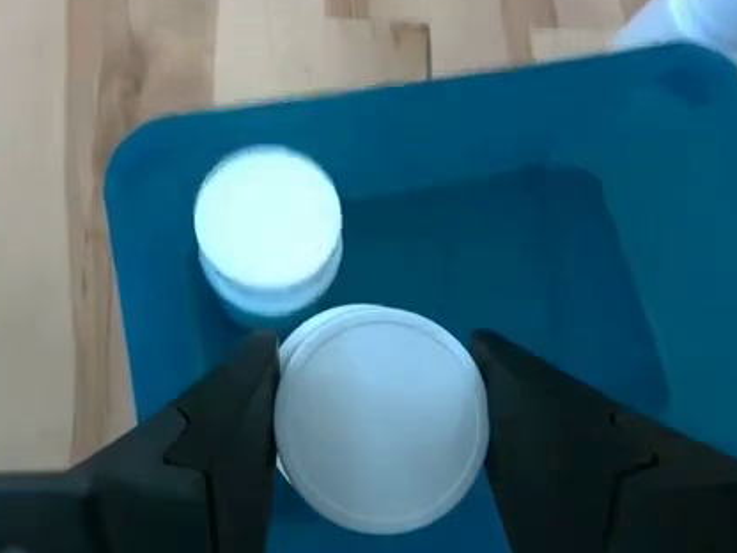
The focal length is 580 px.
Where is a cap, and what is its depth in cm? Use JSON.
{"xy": [380, 397], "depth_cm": 9.0}
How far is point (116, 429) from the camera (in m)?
0.19
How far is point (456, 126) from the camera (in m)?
0.18
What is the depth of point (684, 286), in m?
0.21
